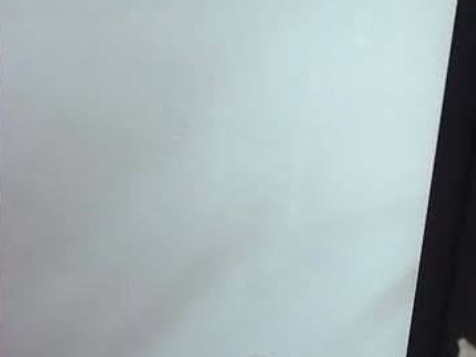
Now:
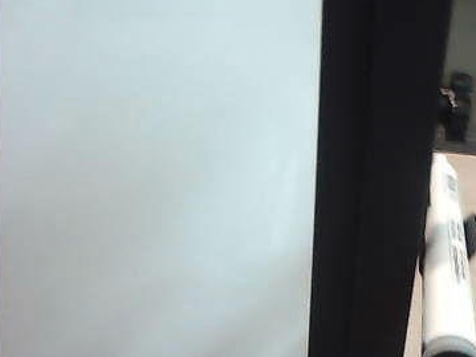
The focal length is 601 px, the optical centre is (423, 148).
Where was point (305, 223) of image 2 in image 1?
[426, 172]
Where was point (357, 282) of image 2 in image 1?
[469, 214]
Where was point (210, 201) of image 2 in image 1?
[356, 157]
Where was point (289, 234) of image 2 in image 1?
[413, 181]
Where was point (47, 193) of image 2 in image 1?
[232, 154]
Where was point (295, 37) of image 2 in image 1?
[433, 32]
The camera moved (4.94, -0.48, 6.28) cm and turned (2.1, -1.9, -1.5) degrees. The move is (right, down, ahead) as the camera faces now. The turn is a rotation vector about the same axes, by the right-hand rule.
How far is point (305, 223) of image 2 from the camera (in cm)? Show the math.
In image 1: (426, 172)
Lens distortion: small
Without the rotation = (426, 172) rotated by (-2.1, 1.9, 1.5) degrees = (445, 194)
Disparity in x = 445 - 305 = 140 px
Pixels from centre = 445 - 423 = 22 px
Depth = (focal length · move right - pixels from centre · move ahead) / disparity = (601 · 4.94 - 22 · 6.28) / 140 = (2968.94 - 138.16) / 140 = 2830.78 / 140 = 20.2 cm
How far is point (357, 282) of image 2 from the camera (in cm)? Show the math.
In image 1: (469, 214)
Lens distortion: small
Without the rotation = (469, 214) rotated by (-2.1, 1.9, 1.5) degrees = (487, 238)
Disparity in x = 487 - 357 = 130 px
Pixels from centre = 487 - 423 = 64 px
Depth = (focal length · move right - pixels from centre · move ahead) / disparity = (601 · 4.94 - 64 · 6.28) / 130 = (2968.94 - 401.92) / 130 = 2567.02 / 130 = 19.7 cm
